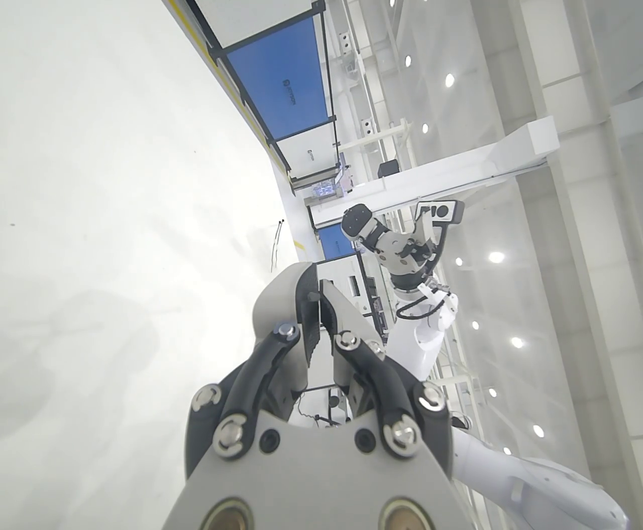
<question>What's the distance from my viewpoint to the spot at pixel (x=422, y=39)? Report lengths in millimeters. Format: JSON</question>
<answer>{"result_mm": 3651}</answer>
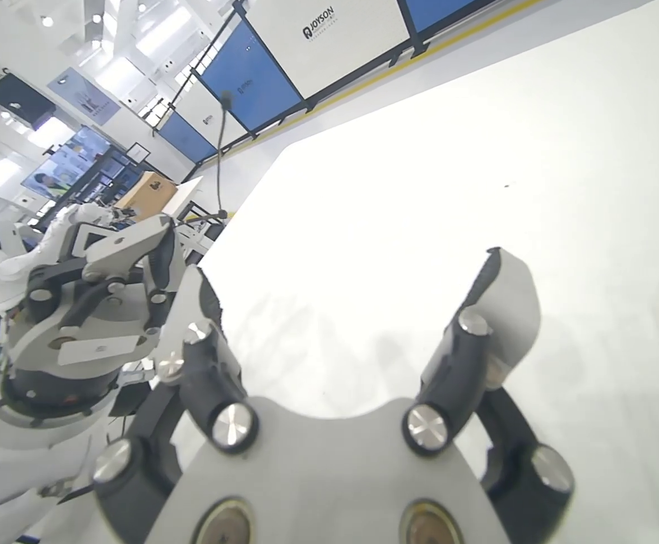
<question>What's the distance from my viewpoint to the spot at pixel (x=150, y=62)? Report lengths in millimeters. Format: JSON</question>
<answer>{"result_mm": 3961}</answer>
